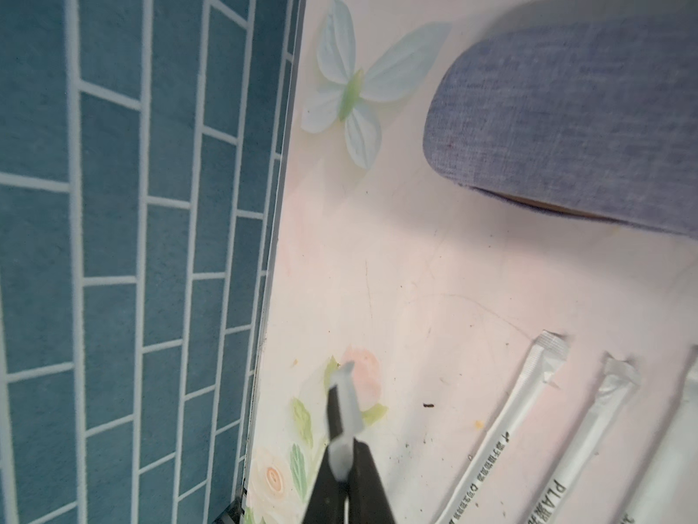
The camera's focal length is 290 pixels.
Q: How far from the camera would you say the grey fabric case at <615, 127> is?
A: 4.1 inches.
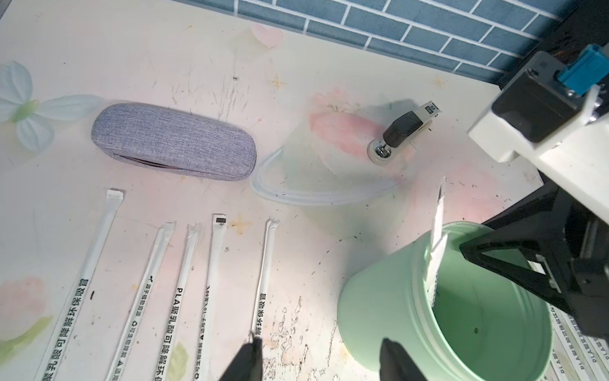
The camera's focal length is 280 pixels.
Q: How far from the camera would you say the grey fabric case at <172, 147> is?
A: 11.9 inches.
